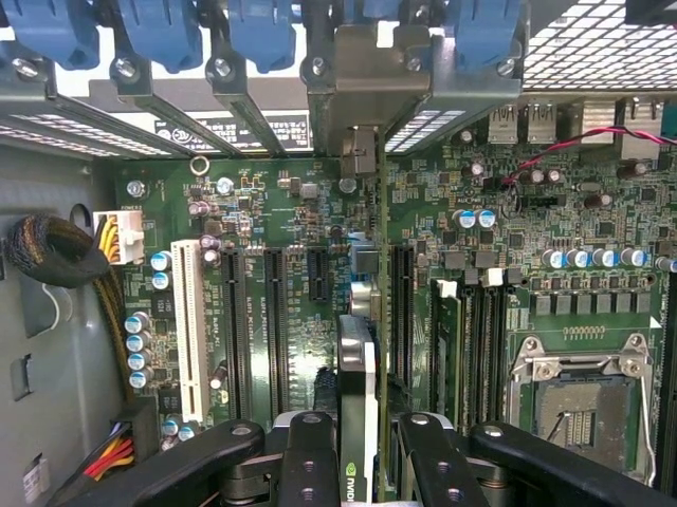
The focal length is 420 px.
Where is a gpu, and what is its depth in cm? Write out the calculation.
Pixel: (358, 391)
Edge pixels: (338, 408), (377, 408)
Size in pixels = 377 - 338 = 39 px
Physical size ~ 1.2 cm
Distance = focal length * physical size / size in pixels = 420 * 1.2 / 39 = 12.9 cm
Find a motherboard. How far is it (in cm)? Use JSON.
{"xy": [266, 211], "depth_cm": 20.0}
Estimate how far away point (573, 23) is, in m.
0.102
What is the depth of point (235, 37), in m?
0.076
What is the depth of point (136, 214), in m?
0.192
